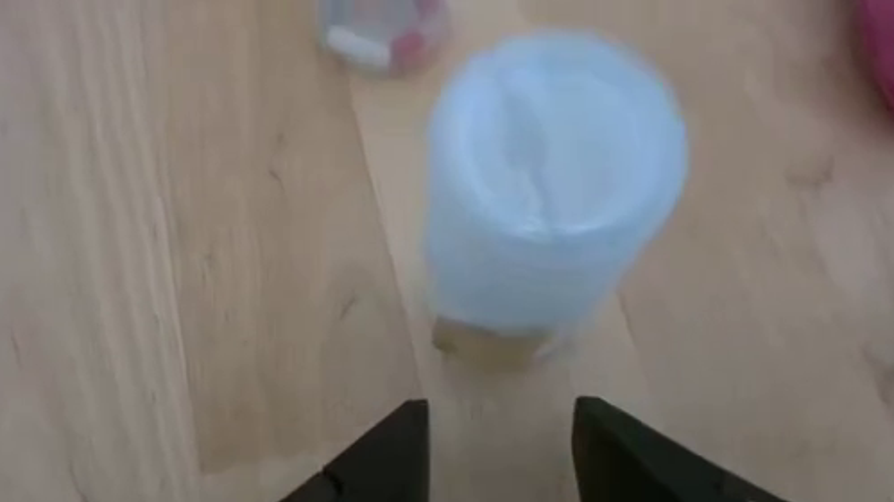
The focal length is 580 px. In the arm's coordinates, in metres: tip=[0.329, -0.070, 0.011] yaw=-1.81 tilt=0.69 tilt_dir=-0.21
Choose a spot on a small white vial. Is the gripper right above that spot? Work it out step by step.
Small white vial: at (554, 194)
Spot straight below the gripper: (495, 431)
Offset right in the image ≈ 0.005 m
Offset up in the image ≈ 0.021 m
Image right, in the arm's axes = (cos(yaw), sin(yaw)) = (cos(-1.81), sin(-1.81)) = (-0.237, -0.972)
Image up, in the arm's axes = (-sin(yaw), cos(yaw)) = (0.972, -0.237)
Move = offset right × image right + offset up × image up = 0.005 × (-0.237, -0.972) + 0.021 × (0.972, -0.237) = (0.019, -0.010) m
Goal = tip + move = (0.329, -0.070) + (0.019, -0.010) = (0.348, -0.080) m
Length of the move = √(0.019² + (-0.010)²) = 0.021 m
Lined up (within 0.02 m)? 0.021 ≥ 0.02, so no
